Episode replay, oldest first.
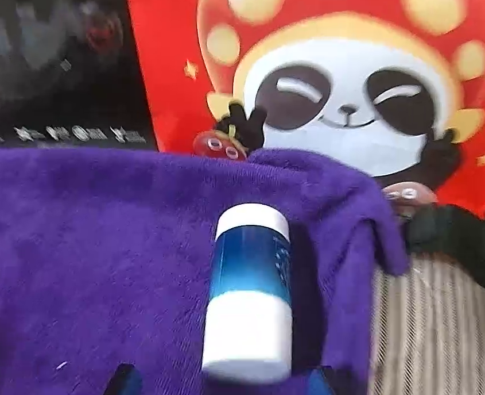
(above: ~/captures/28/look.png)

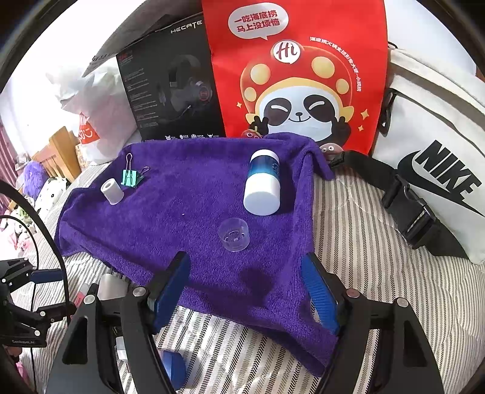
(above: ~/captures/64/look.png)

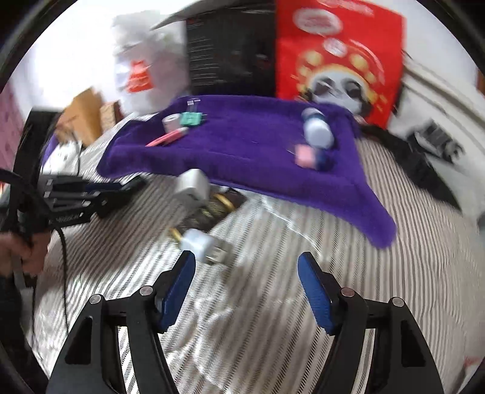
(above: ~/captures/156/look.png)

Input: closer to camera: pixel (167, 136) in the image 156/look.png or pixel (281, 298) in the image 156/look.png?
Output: The nearer one is pixel (281, 298) in the image 156/look.png.
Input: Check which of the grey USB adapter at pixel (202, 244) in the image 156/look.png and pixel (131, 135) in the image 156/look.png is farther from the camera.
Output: That's pixel (131, 135) in the image 156/look.png.
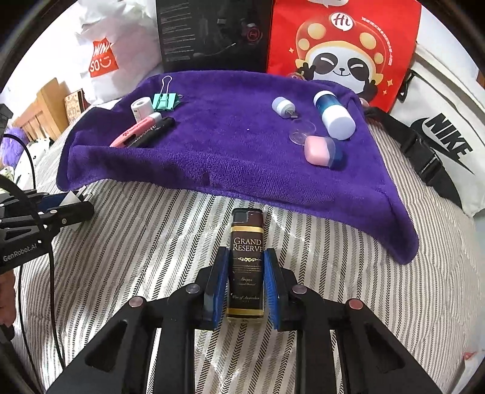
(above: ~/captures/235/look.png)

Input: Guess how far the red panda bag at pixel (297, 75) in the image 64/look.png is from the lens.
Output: I'd estimate 178 mm.
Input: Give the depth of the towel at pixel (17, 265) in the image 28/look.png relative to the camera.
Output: The depth is 181 mm.
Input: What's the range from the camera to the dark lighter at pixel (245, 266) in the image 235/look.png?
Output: Roughly 111 mm.
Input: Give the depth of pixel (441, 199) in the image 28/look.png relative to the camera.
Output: Somewhere near 195 mm.
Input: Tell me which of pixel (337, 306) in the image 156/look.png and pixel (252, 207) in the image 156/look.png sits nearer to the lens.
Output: Going with pixel (337, 306) in the image 156/look.png.
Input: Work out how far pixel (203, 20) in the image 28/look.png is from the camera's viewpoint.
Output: 160 mm or so.
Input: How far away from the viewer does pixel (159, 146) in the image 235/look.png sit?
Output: Its depth is about 180 mm.
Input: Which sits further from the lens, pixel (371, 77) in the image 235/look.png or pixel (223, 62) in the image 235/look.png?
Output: Pixel (223, 62) in the image 235/look.png is more distant.
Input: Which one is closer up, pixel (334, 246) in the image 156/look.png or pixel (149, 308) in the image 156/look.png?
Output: Pixel (149, 308) in the image 156/look.png is nearer the lens.
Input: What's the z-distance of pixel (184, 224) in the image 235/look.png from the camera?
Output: Estimated at 137 mm.
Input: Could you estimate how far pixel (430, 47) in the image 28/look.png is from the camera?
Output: Roughly 138 mm.
